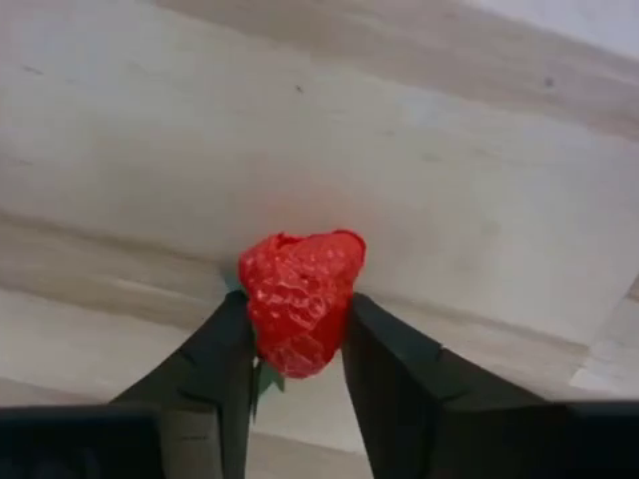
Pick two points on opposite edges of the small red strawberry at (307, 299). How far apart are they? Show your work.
True size: about 3.3 cm
Opposite edges: (297, 235), (319, 371)
Size in pixels = sqrt((319 - 297)^2 + (371 - 235)^2) = 138 px
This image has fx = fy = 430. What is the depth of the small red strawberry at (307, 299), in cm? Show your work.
Depth = focal length * true size / size in pixels = 430 * 3.3 / 138 = 10.3 cm
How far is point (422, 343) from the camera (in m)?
0.076
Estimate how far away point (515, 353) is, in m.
0.128
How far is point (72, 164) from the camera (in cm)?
10.7
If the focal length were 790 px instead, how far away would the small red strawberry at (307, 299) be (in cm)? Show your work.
Depth = focal length * true size / size in pixels = 790 * 3.3 / 138 = 18.9 cm
